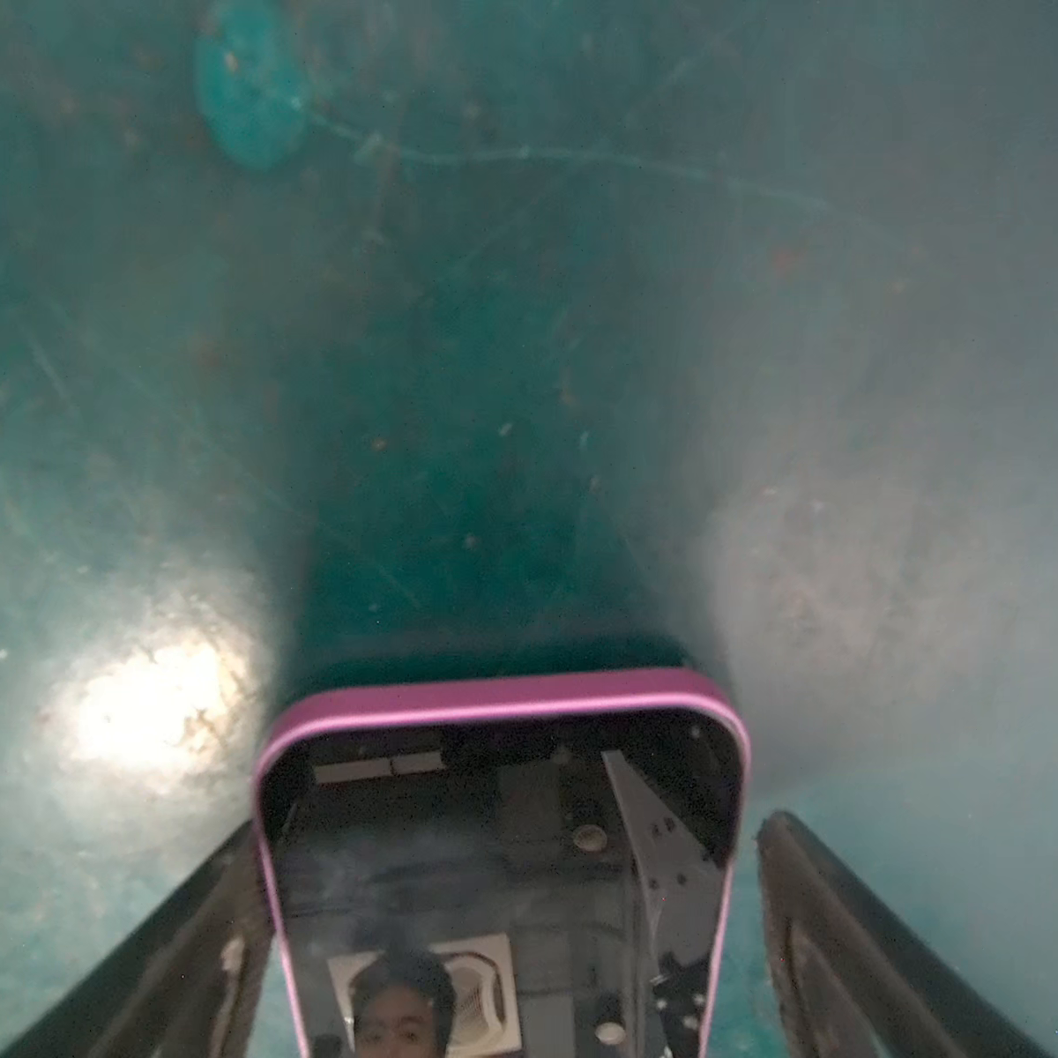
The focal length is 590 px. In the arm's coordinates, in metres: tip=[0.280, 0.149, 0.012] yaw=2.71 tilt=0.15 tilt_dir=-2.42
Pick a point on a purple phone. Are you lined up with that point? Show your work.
Purple phone: pixel (497, 831)
Going straight down, the gripper lands at: (512, 849)
Gap right in the image ≈ -0.003 m
Gap up in the image ≈ 0.012 m
Image right, in the arm's axes = (cos(yaw), sin(yaw)) = (cos(2.71), sin(2.71)) = (-0.908, 0.418)
Image up, in the arm's axes = (-sin(yaw), cos(yaw)) = (-0.418, -0.908)
Move = gap right * image right + gap up * image up = -0.003 * (-0.908, 0.418) + 0.012 * (-0.418, -0.908) = (-0.002, -0.012) m
Target = tip + move = (0.280, 0.149) + (-0.002, -0.012) = (0.278, 0.137) m
Distance to move = sqrt((-0.002)^2 + (-0.012)^2) = 0.012 m
Lined up (within 0.02 m)? 0.012 < 0.02, so yes
